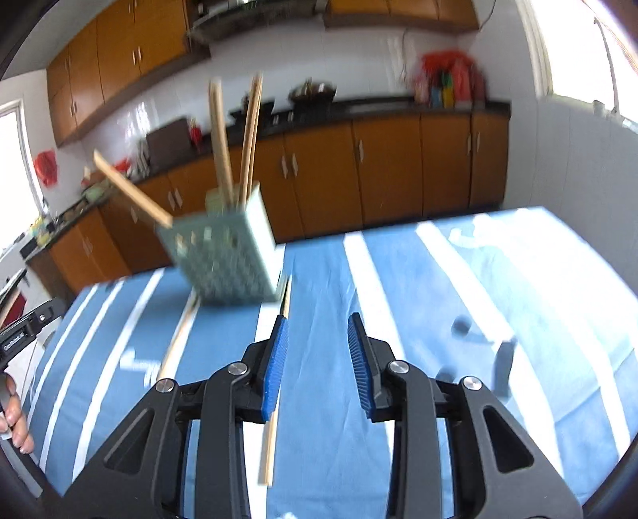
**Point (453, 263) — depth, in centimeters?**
31.9 centimeters

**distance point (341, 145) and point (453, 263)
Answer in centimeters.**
110.3 centimeters

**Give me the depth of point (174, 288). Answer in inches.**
15.1 inches

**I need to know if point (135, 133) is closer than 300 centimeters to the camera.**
Yes

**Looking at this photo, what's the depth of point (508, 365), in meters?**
0.177 meters

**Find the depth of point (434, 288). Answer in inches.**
11.4 inches

